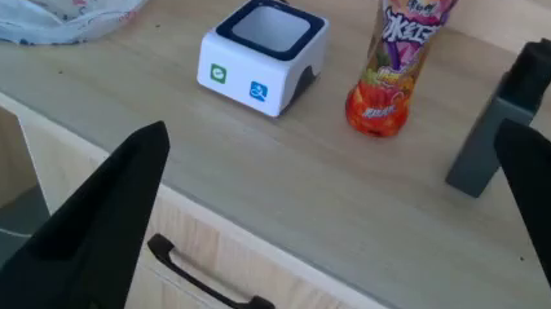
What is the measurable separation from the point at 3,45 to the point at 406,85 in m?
0.42

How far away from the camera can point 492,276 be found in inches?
12.79

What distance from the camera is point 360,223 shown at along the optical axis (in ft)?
1.14

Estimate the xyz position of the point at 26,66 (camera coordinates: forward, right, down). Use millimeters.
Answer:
(440, -250, -89)

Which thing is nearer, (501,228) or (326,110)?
(501,228)

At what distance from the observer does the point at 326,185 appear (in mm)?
373

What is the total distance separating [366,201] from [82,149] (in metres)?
0.25

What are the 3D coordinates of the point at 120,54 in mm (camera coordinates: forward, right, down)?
(476, -169, -110)

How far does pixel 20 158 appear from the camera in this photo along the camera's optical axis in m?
1.38

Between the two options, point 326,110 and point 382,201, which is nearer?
point 382,201

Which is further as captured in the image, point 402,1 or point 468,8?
point 468,8

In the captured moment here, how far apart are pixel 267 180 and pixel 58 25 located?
29.8cm

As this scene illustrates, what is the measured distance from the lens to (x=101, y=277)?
8.2 centimetres

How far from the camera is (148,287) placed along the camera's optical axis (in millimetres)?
510

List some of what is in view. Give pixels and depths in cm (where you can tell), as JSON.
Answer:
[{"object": "dark pump bottle", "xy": [506, 119]}, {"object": "tea bottle", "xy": [406, 35], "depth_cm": 34.7}, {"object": "black cap", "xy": [532, 74], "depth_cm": 30.9}, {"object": "white barcode scanner", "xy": [263, 54], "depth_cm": 40.0}]

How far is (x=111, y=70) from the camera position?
17.93 inches

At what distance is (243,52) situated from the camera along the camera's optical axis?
1.322 feet

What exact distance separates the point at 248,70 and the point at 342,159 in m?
0.12
